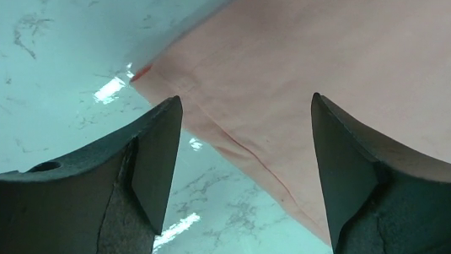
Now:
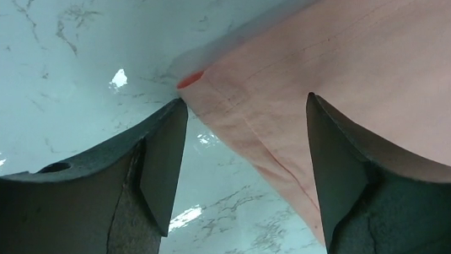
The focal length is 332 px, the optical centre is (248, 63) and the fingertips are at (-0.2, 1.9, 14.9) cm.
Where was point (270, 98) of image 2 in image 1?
[218, 83]
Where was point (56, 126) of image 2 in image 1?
[25, 127]
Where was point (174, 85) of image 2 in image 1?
[129, 79]
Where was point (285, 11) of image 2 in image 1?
[219, 3]
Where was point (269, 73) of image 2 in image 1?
[214, 60]
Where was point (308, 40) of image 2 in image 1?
[245, 27]
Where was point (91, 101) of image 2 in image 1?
[54, 101]
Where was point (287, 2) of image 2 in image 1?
out of view
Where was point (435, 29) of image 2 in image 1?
[358, 8]
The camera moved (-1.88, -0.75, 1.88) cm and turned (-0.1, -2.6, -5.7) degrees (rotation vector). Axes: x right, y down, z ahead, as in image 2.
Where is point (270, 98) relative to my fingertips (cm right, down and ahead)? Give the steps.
In image 1: (218, 83)
Lens distortion: small
Corrected for the turn = (218, 83) rotated by (0.1, 2.6, 5.7) degrees = (231, 80)
Parallax in x = 231 - 270 = -39 px
Pixels from centre = 231 - 248 = -17 px
Depth = (focal length * move right - pixels from centre * move ahead) / parallax = (332 * (-1.88) - (-17) * 1.88) / (-39) = (-624.16 - (-31.96)) / (-39) = -592.2 / (-39) = 15.2 cm
Right of the camera = (x - centre x) * depth / focal length = (270 - 248) * 15.2 / 332 = 1.0 cm
Down from the camera = (y - centre y) * depth / focal length = (98 - 63) * 15.2 / 332 = 1.6 cm
Offset = (right, down, depth) - fingertips = (1.0, 1.6, 15.2) - (-0.2, 1.9, 14.9) = (1.2, -0.3, 0.3) cm
Between the fingers? yes
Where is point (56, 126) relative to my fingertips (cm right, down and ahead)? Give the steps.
In image 1: (25, 127)
Lens distortion: small
Corrected for the turn = (25, 127) rotated by (0.1, 2.6, 5.7) degrees = (41, 103)
Parallax in y = 103 - 126 = -23 px
Pixels from centre = 103 - 63 = 40 px
Depth = (focal length * move down - pixels from centre * move ahead) / parallax = (332 * (-0.75) - 40 * 1.88) / (-23) = (-249 - 75.2) / (-23) = -324.2 / (-23) = 14.1 cm
Right of the camera = (x - centre x) * depth / focal length = (56 - 248) * 14.1 / 332 = -8.2 cm
Down from the camera = (y - centre y) * depth / focal length = (126 - 63) * 14.1 / 332 = 2.7 cm
Offset = (right, down, depth) - fingertips = (-8.2, 2.7, 14.1) - (-0.2, 1.9, 14.9) = (-8.0, 0.8, -0.8) cm
Between the fingers? no
